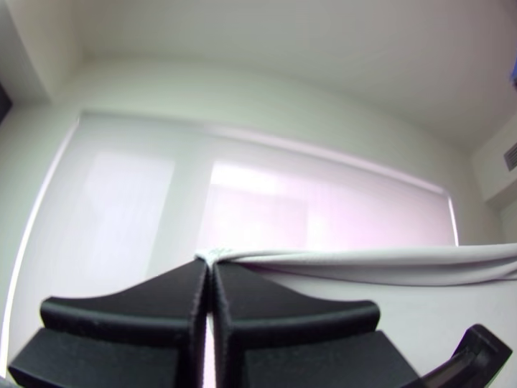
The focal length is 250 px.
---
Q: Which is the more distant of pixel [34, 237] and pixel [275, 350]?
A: pixel [34, 237]
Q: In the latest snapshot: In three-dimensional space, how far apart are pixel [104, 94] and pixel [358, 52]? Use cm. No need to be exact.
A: 117 centimeters
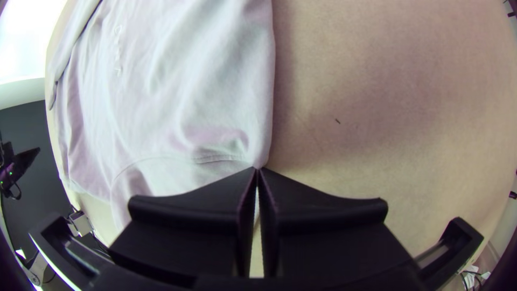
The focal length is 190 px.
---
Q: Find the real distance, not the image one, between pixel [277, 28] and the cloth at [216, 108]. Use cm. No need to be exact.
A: 6 centimeters
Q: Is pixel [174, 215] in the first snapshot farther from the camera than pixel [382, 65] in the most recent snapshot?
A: yes
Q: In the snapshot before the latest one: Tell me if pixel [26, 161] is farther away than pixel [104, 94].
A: no
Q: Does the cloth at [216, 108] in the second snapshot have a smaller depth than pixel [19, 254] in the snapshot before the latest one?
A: yes
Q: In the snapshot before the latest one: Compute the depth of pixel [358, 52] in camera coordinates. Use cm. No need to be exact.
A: 94 centimeters
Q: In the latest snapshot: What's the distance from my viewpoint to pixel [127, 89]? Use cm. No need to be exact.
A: 14 centimeters
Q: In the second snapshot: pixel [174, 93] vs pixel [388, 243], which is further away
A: pixel [174, 93]
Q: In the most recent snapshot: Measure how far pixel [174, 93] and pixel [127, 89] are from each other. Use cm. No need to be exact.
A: 6 centimeters
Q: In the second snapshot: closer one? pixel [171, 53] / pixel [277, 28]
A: pixel [277, 28]
